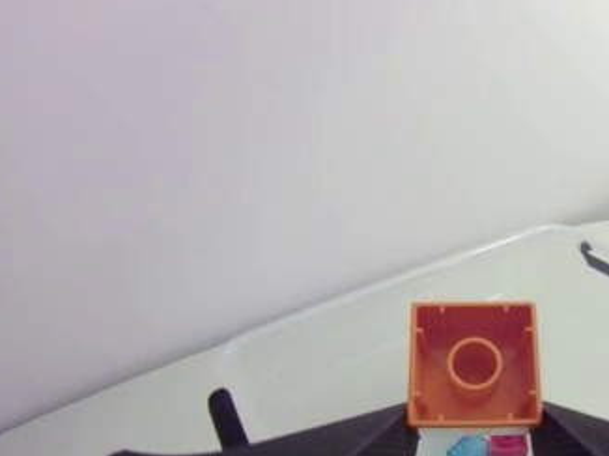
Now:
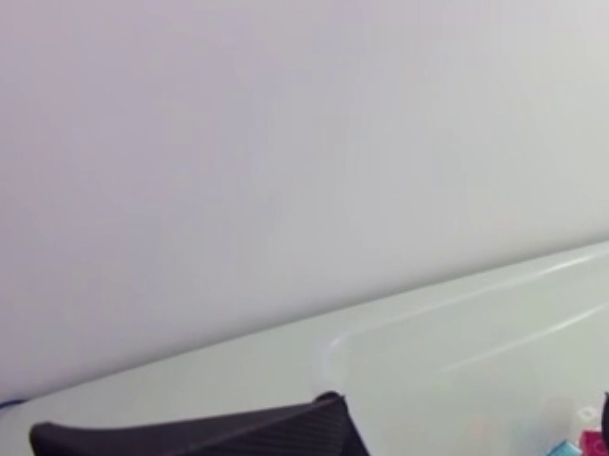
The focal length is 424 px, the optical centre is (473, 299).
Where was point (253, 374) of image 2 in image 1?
[191, 391]
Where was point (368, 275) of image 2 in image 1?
[292, 291]
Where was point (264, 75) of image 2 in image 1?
[182, 111]
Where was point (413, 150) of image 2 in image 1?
[324, 169]
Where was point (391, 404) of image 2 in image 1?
[289, 401]
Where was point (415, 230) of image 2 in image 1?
[332, 245]
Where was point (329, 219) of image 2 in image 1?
[251, 240]
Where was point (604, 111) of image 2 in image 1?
[511, 114]
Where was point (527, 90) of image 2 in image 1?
[430, 102]
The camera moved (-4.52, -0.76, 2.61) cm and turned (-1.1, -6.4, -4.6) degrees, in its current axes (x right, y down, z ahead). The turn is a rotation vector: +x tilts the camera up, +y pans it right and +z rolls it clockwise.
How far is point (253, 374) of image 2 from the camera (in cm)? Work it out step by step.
In image 1: (191, 391)
Lens distortion: too large to triangulate
Estimated depth: about 40.9 cm
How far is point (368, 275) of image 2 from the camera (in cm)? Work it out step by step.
In image 1: (292, 291)
Lens distortion: too large to triangulate
Estimated depth: about 51.5 cm
